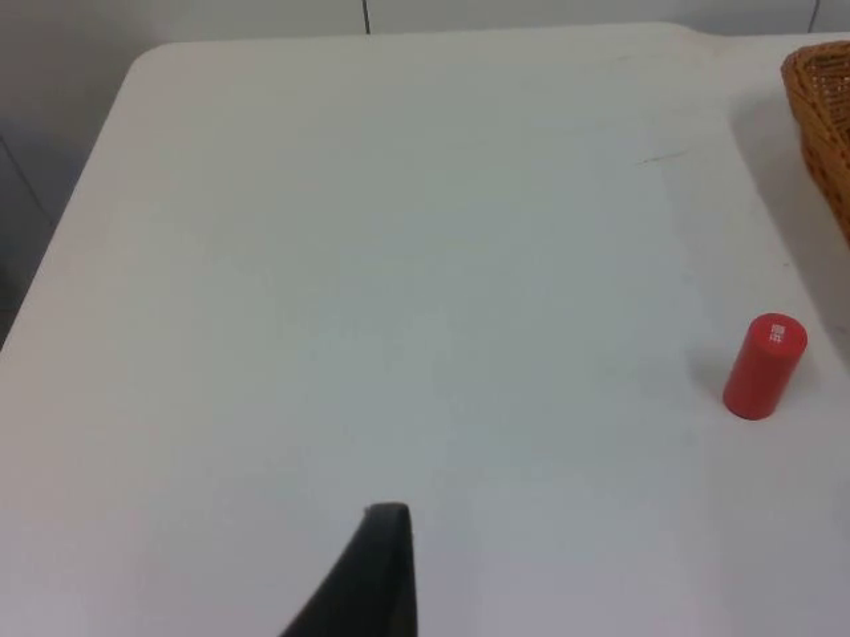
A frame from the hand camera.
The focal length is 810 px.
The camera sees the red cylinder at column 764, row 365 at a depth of 43.0 cm.
